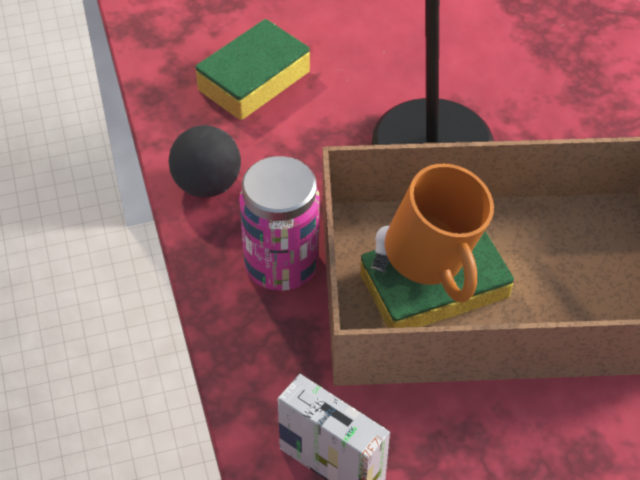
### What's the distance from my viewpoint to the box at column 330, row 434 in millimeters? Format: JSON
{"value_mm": 882}

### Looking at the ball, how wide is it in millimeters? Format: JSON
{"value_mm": 65}

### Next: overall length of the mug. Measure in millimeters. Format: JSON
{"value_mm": 100}

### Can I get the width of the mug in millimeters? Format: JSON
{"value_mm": 68}

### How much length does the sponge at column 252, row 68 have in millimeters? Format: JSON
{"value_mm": 105}

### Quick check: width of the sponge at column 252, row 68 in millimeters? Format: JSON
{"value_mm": 71}

